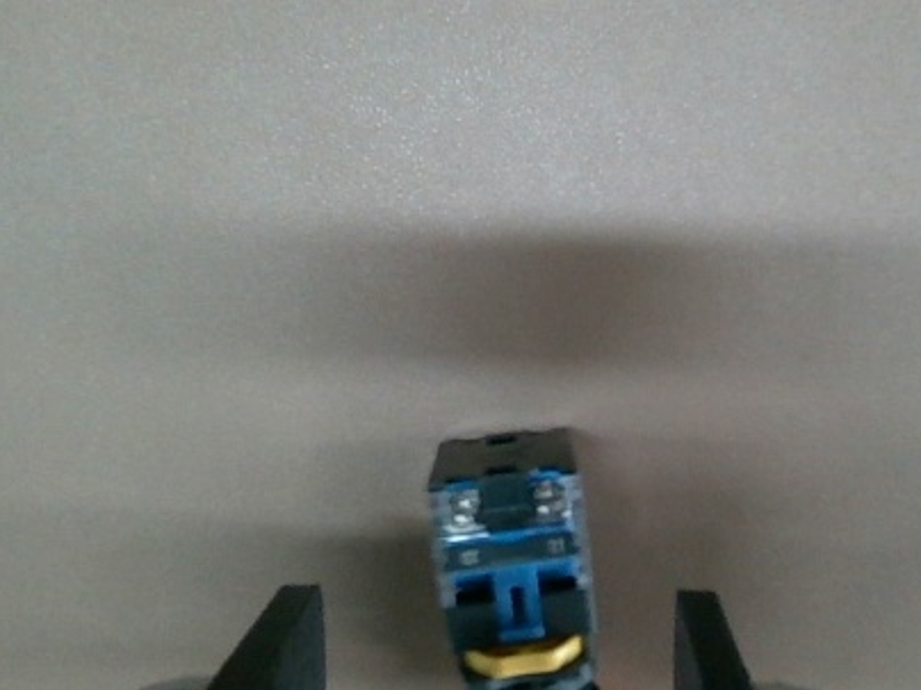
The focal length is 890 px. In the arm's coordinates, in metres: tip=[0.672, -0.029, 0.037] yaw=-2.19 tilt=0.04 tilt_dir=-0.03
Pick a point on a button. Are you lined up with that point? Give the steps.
Button: pixel (509, 638)
Spot straight below the gripper: (507, 612)
Error right in the image ≈ 0.000 m
Error up in the image ≈ -0.006 m
Image right, in the arm's axes = (cos(yaw), sin(yaw)) = (cos(-2.19), sin(-2.19)) = (-0.580, -0.814)
Image up, in the arm's axes = (-sin(yaw), cos(yaw)) = (0.814, -0.580)
Move = error right × image right + error up × image up = 0.000 × (-0.580, -0.814) + (-0.006) × (0.814, -0.580) = (-0.005, 0.003) m
Goal = tip + move = (0.672, -0.029) + (-0.005, 0.003) = (0.667, -0.026) m
Length of the move = √((-0.005)² + 0.003²) = 0.006 m
Lined up (within 0.02 m)? 0.006 < 0.02, so yes
